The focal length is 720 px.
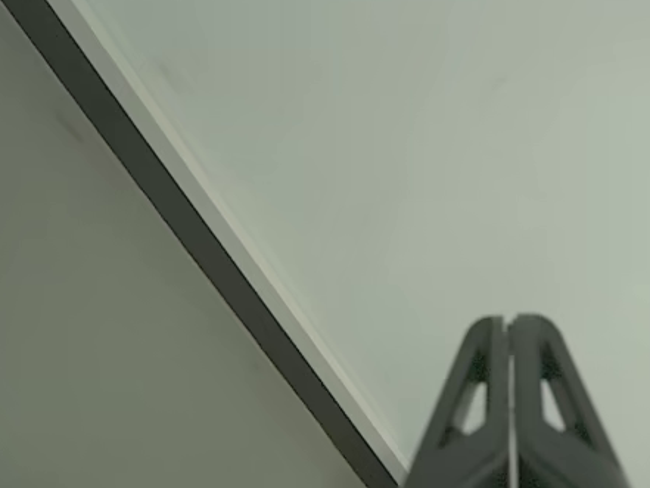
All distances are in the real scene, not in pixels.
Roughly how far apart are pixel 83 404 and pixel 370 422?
0.338 meters

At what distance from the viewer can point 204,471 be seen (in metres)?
0.734

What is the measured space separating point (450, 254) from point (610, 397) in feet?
0.825

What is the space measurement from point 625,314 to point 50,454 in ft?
1.746

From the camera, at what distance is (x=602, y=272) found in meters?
0.677

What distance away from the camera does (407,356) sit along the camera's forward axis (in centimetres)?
80.7

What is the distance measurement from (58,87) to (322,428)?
18.56 inches

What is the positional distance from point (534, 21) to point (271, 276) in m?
0.384

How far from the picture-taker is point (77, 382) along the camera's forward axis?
2.156 ft

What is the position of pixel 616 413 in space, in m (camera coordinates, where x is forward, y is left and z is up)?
(0.761, -0.328, -0.193)

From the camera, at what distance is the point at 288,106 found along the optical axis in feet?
2.265

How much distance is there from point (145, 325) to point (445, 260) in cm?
29.7

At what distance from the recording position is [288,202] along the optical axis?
0.745 meters

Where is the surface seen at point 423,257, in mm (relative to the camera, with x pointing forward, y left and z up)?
(730, -101, -13)

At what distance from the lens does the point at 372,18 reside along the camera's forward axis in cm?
62.3

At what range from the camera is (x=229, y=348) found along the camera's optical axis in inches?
32.49

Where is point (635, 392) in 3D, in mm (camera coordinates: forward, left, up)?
(740, -342, -166)

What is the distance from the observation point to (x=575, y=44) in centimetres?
57.9
